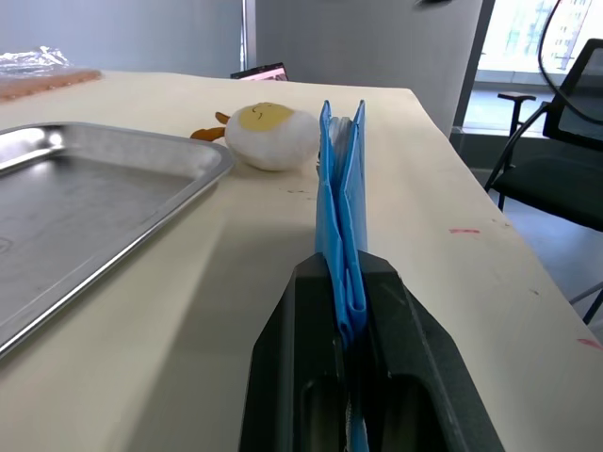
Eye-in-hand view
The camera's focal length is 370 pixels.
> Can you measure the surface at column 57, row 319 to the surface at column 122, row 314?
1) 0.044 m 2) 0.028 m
2
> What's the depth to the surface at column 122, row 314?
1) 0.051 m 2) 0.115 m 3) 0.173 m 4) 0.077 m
3
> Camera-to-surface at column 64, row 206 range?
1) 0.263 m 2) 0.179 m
1
